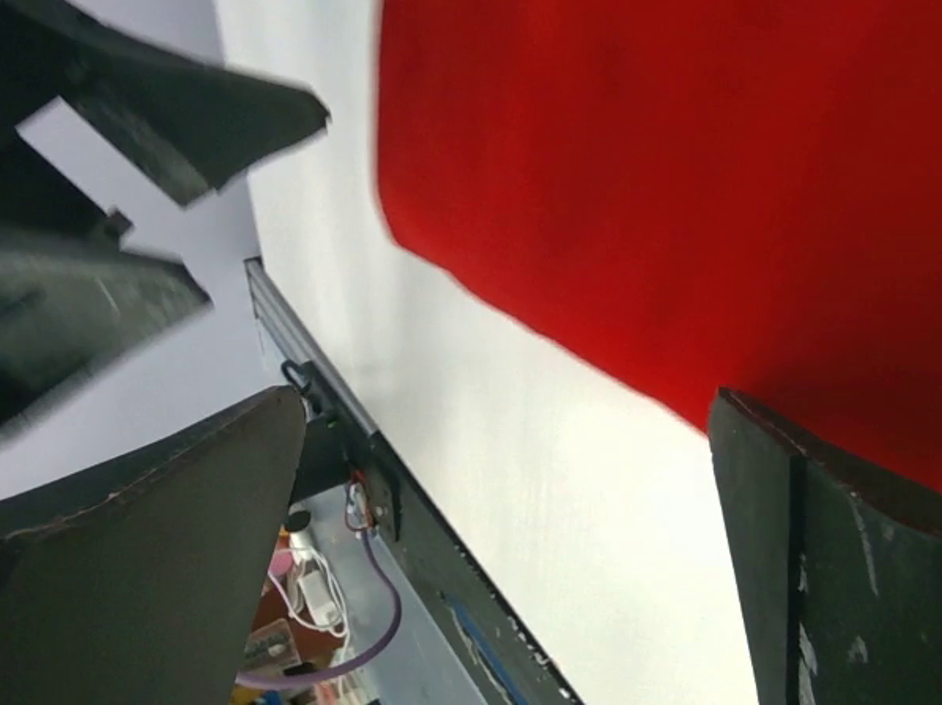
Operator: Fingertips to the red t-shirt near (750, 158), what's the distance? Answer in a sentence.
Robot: The distance separating the red t-shirt from the fingertips is 3.0 in.
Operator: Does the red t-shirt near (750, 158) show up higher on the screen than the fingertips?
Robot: Yes.
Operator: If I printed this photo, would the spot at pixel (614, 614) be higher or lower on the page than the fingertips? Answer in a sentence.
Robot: In the photo, the spot at pixel (614, 614) appears lower than the fingertips.
